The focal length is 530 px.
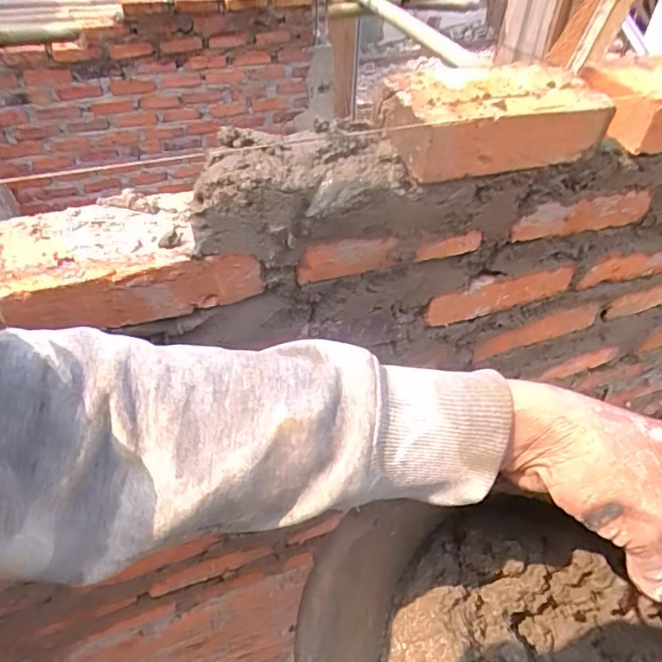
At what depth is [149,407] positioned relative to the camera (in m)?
0.23

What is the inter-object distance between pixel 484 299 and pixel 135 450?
333mm

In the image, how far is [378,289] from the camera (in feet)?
1.33

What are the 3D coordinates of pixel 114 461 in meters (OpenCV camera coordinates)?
(-0.095, 0.057, 0.233)

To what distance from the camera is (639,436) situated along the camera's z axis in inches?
9.88

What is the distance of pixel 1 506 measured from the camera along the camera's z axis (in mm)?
195

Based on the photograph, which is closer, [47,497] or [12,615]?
[47,497]

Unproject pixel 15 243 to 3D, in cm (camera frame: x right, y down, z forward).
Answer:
(-19.7, -5.5, 33.1)

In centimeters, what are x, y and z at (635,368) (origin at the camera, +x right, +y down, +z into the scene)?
(40.9, 5.0, 71.1)

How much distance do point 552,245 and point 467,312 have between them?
90mm

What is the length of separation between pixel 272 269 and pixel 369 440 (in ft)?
0.50

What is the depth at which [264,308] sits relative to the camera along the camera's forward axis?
374 millimetres

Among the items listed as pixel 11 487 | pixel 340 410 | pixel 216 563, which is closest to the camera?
pixel 11 487

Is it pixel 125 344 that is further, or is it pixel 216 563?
pixel 216 563

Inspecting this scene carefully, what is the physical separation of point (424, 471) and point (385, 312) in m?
0.19

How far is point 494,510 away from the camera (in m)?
0.45

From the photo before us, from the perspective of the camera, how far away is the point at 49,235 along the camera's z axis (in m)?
0.34

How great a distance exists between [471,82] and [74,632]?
0.70m

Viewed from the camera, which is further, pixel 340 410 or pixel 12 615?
pixel 12 615

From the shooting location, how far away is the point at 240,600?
2.438ft

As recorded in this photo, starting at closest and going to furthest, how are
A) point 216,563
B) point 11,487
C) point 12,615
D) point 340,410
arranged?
point 11,487 → point 340,410 → point 12,615 → point 216,563

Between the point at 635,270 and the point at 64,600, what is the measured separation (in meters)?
0.67

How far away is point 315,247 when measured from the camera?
1.141ft
